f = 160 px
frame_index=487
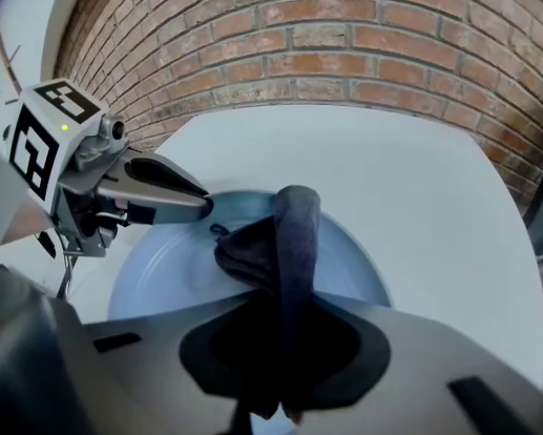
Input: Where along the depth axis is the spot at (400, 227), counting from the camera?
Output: Estimated at 13.6 cm.
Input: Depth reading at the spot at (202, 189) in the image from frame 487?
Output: Approximately 16.1 cm.
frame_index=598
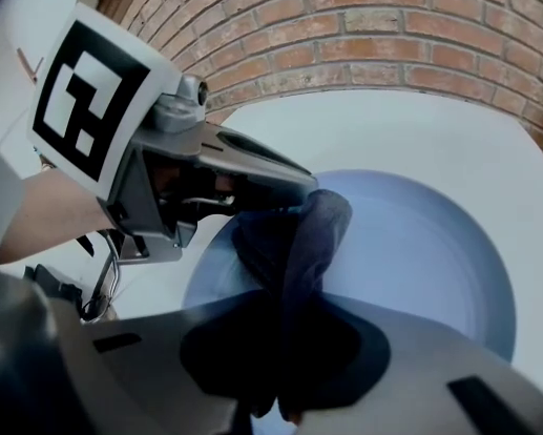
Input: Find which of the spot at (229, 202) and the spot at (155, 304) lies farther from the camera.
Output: I think the spot at (155, 304).
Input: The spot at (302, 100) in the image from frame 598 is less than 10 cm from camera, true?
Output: No
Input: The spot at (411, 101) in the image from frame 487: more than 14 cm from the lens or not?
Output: Yes
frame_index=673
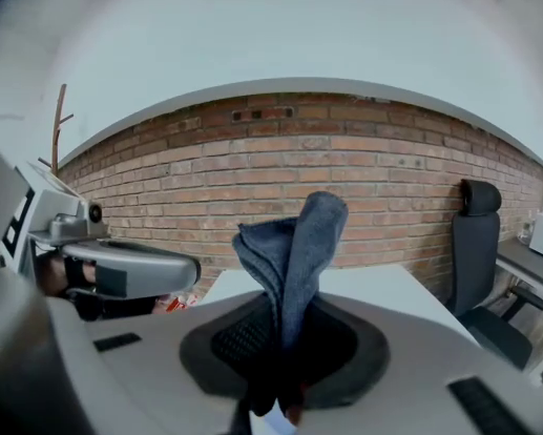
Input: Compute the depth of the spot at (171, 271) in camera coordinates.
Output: Roughly 10.1 cm.
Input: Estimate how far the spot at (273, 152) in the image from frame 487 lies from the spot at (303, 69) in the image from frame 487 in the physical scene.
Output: It comes to 23.5 cm.
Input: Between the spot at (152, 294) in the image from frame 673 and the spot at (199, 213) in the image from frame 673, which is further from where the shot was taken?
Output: The spot at (199, 213) in the image from frame 673 is the farther one.
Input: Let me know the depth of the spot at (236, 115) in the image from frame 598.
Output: Depth: 41.4 cm.
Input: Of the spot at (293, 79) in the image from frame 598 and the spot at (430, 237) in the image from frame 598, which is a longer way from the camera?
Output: The spot at (293, 79) in the image from frame 598 is the more distant one.
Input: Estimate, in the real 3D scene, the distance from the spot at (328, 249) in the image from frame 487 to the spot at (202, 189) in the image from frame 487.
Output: Close to 13.9 cm.
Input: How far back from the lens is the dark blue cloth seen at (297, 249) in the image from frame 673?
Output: Somewhere near 9.4 cm.
